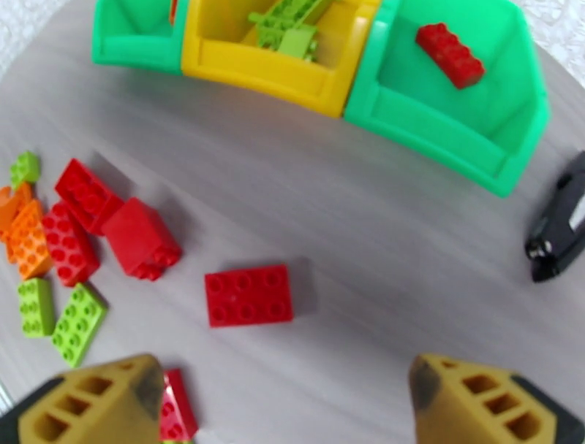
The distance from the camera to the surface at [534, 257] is 0.167 m.
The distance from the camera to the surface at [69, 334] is 0.172 m.
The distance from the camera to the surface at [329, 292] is 0.181 m.
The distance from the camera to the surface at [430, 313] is 0.173 m.
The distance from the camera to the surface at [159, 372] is 0.088 m.
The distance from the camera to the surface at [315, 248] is 0.187 m.
